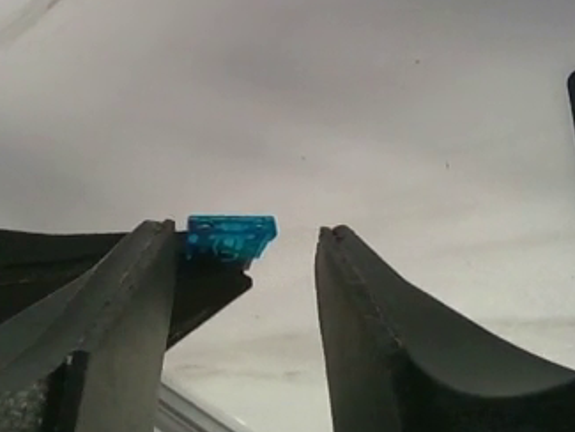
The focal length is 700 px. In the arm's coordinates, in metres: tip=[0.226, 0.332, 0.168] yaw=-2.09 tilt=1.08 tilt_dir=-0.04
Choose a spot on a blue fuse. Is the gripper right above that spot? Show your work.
Blue fuse: at (214, 238)
Where the gripper would land: (237, 238)
Gap right in the image: about -0.002 m
Gap up in the image: about 0.000 m
Image right, in the arm's axes = (cos(yaw), sin(yaw)) = (cos(-2.09), sin(-2.09)) = (-0.496, -0.868)
Image up, in the arm's axes = (-sin(yaw), cos(yaw)) = (0.868, -0.496)
Move = gap right * image right + gap up * image up = -0.002 * (-0.496, -0.868) + 0.000 * (0.868, -0.496) = (0.001, 0.002) m
Goal = tip + move = (0.226, 0.332) + (0.001, 0.002) = (0.227, 0.334) m
Length of the move = sqrt(0.001^2 + 0.002^2) = 0.002 m
Lined up (within 0.02 m)? 0.002 < 0.02, so yes
